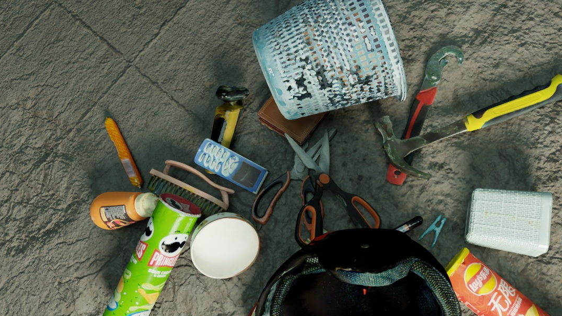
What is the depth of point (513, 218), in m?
0.70
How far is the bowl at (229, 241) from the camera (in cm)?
80.4
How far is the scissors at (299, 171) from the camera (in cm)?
84.3
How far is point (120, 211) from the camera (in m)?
0.80
